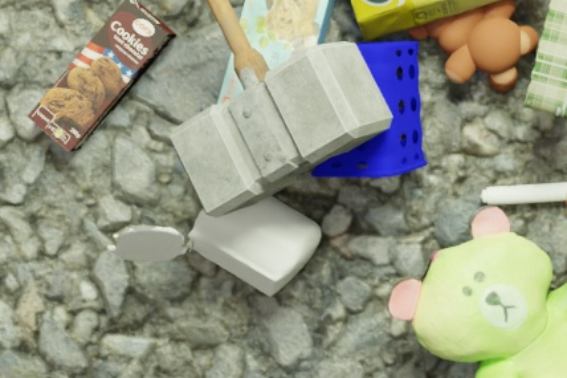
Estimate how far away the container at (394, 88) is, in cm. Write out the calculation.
Opposite edges: (368, 42), (368, 178)
Real span ~ 12.2 cm
Span in pixels = 178 - 42 = 136 px
Focal length ~ 1220 px
Depth = focal length * real span / span in pixels = 1220 * 12.2 / 136 = 109.4 cm
